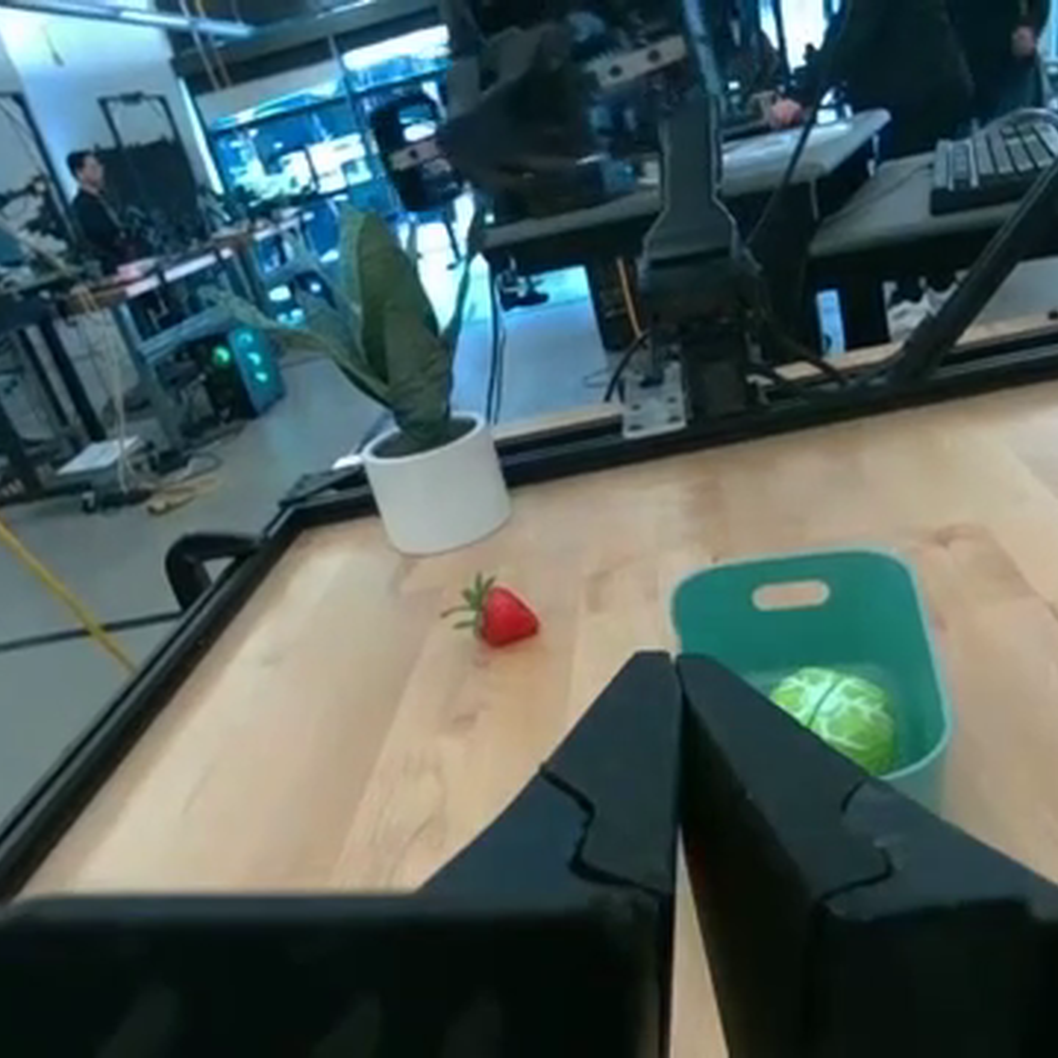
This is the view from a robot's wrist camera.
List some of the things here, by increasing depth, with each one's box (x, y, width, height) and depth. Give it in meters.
1. green plastic bin: [670, 550, 282, 261]; 0.421 m
2. red strawberry: [444, 576, 97, 71]; 0.531 m
3. potted plant: [273, 209, 235, 346]; 0.666 m

